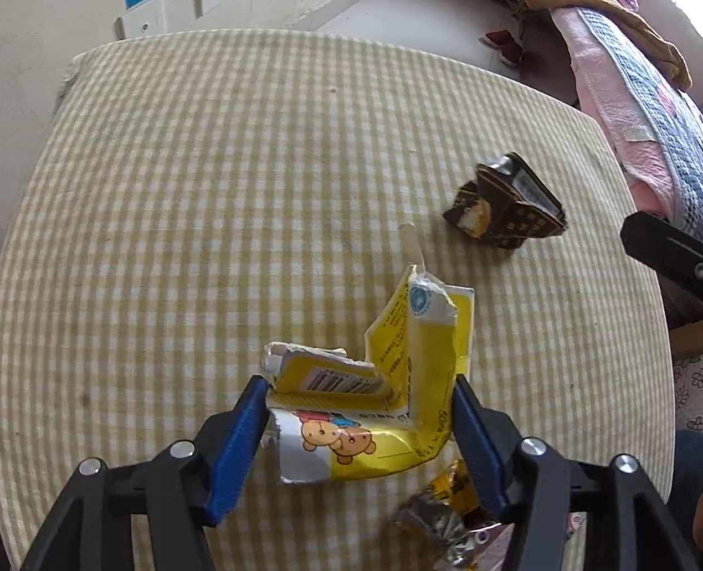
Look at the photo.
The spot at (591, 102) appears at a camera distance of 44 cm.
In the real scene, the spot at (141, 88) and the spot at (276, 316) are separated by 19 cm, point to point.
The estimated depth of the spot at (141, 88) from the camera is 18 cm.
